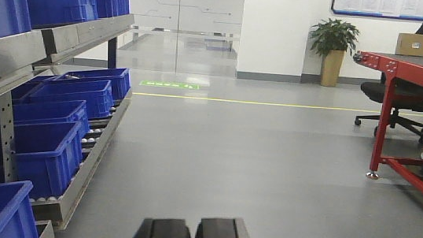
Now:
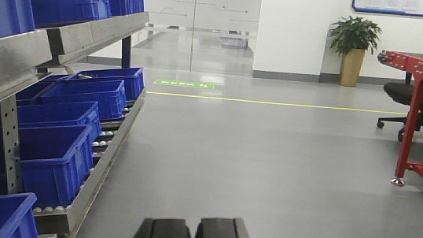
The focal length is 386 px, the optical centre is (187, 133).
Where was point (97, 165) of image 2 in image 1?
[87, 160]
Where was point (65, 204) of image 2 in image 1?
[57, 195]
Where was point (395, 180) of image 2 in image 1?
[370, 174]
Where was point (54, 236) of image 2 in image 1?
[48, 222]
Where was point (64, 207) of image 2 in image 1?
[57, 198]
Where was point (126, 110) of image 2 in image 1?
[113, 109]
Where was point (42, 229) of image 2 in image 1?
[36, 216]
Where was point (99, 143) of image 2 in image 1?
[87, 139]
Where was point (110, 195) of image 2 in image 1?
[98, 190]
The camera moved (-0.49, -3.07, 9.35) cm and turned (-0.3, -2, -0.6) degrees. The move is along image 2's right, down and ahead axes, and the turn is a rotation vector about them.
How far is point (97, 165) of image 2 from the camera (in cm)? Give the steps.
Match in image 1: (87, 160)
Lens distortion: small
Without the rotation = (87, 160) rotated by (0.3, 2, 0.6) degrees = (101, 157)
Shift in y = 157 − 165 = -8 px, too small to triangulate
Depth ≈ 153.6 cm
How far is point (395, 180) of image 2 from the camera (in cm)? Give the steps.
Match in image 1: (370, 174)
Lens distortion: small
Without the rotation = (370, 174) rotated by (0.3, 2, 0.6) degrees = (386, 175)
Shift in x = 386 − 395 = -9 px, too small to triangulate
Depth ≈ 248.4 cm
